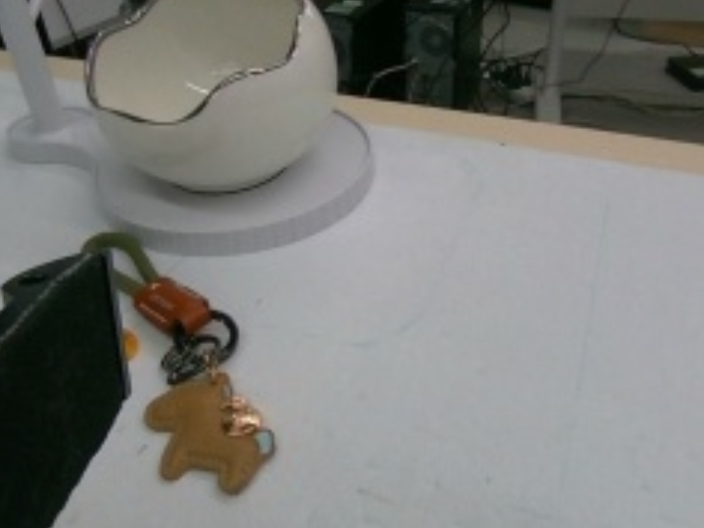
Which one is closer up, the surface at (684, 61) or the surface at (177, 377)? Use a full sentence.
Weighing the surface at (684, 61) against the surface at (177, 377) for camera distance, the nearer is the surface at (177, 377).
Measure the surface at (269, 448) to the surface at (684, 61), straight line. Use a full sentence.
The 3D distance between the surface at (269, 448) and the surface at (684, 61) comes to 2224 mm.
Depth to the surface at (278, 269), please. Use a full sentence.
The estimated depth of the surface at (278, 269) from the camera is 326 mm.
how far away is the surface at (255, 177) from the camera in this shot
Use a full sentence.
The surface at (255, 177) is at a depth of 343 mm.
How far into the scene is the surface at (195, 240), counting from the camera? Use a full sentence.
The surface at (195, 240) sits 335 mm from the camera.
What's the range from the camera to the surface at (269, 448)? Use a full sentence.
The estimated depth of the surface at (269, 448) from the camera is 240 mm.
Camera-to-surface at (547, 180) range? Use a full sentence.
In camera coordinates, the surface at (547, 180) has a depth of 380 mm.
